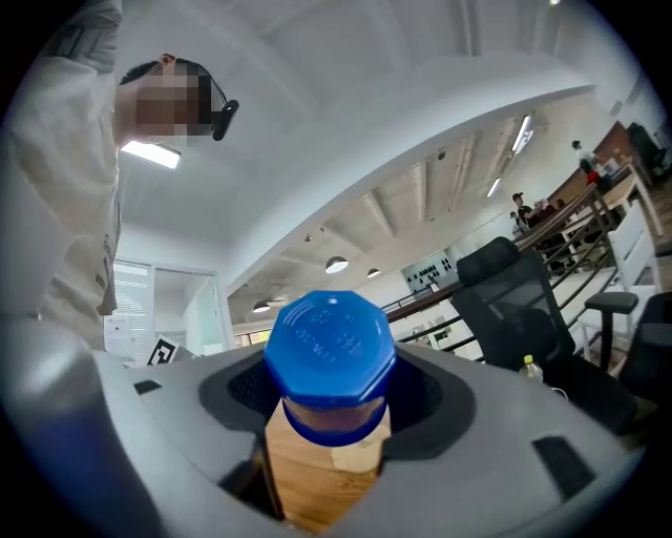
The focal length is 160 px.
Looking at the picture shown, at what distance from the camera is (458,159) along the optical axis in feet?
10.775

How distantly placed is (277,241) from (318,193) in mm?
731

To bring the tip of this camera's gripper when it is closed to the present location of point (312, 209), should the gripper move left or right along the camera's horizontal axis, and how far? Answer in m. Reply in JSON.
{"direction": "left", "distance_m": 0.252}

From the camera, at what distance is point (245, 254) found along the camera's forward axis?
2128mm

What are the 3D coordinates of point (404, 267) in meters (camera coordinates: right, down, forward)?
(3.315, 0.130, 7.287)

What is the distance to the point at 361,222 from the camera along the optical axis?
526.0 cm

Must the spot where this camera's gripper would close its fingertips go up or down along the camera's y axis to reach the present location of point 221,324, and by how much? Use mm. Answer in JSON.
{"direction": "down", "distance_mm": 783}

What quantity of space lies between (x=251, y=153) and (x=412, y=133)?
7.324 ft

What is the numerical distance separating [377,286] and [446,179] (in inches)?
208.23

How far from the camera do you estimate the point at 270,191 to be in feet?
6.831

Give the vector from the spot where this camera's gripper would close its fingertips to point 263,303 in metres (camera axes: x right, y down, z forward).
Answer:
(-2.237, 1.121, 4.374)

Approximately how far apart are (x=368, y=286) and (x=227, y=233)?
6.407m

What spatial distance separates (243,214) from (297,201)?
1.258 m

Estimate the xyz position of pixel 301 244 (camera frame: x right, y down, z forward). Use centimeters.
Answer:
(-109.7, -64.8, 488.6)

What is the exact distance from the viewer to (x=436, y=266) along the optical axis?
7.561 metres

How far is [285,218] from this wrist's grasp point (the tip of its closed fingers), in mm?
1924

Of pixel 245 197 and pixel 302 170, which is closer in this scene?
pixel 302 170

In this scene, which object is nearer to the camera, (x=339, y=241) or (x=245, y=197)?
(x=245, y=197)

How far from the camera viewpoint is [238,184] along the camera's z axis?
2272mm

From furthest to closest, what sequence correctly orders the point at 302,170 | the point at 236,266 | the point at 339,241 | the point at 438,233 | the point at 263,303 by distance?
the point at 438,233
the point at 339,241
the point at 263,303
the point at 236,266
the point at 302,170

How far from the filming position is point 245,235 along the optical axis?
7.282 ft

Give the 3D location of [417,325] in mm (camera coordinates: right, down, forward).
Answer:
(3484, 2609, 6109)

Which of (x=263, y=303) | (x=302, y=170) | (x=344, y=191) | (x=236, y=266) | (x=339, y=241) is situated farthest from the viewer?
(x=339, y=241)

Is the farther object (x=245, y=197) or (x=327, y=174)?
(x=245, y=197)

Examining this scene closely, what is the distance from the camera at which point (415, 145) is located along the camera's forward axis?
3.837ft

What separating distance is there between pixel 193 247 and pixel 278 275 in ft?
13.528

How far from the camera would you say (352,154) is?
4.913 feet
